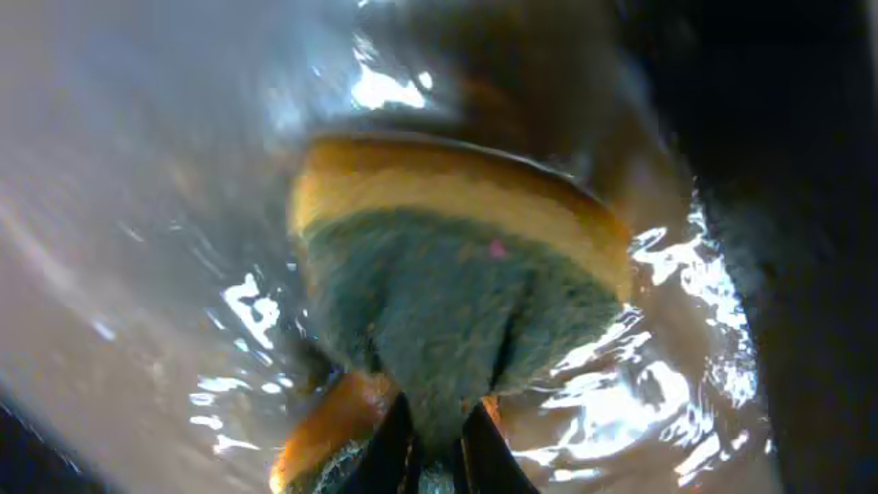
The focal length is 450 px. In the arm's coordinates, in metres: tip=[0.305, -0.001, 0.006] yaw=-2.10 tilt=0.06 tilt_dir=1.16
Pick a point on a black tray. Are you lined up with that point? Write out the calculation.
Black tray: pixel (789, 206)
Spot straight below the gripper: (434, 408)
Gap right in the image ≈ 0.065 m
Gap up in the image ≈ 0.044 m
Image right, in the arm's axes = (cos(yaw), sin(yaw)) = (cos(-2.10), sin(-2.10)) = (-0.505, -0.863)
Image up, in the arm's axes = (-sin(yaw), cos(yaw)) = (0.863, -0.505)
Move = gap right × image right + gap up × image up = 0.065 × (-0.505, -0.863) + 0.044 × (0.863, -0.505) = (0.005, -0.078) m
Target = tip + move = (0.305, -0.001) + (0.005, -0.078) = (0.310, -0.079) m
Distance to move = √(0.005² + (-0.078)²) = 0.078 m
Lined up (within 0.02 m)? 0.078 ≥ 0.02, so no
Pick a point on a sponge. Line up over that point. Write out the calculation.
Sponge: pixel (453, 290)
Spot straight below the gripper: (434, 408)
Gap right in the image ≈ 0.003 m
Gap up in the image ≈ 0.028 m
Image right, in the arm's axes = (cos(yaw), sin(yaw)) = (cos(-2.10), sin(-2.10)) = (-0.505, -0.863)
Image up, in the arm's axes = (-sin(yaw), cos(yaw)) = (0.863, -0.505)
Move = gap right × image right + gap up × image up = 0.003 × (-0.505, -0.863) + 0.028 × (0.863, -0.505) = (0.023, -0.017) m
Target = tip + move = (0.305, -0.001) + (0.023, -0.017) = (0.328, -0.018) m
Distance to move = √(0.023² + (-0.017)²) = 0.029 m
Lined up before the move (within 0.02 m)? 0.029 ≥ 0.02, so no
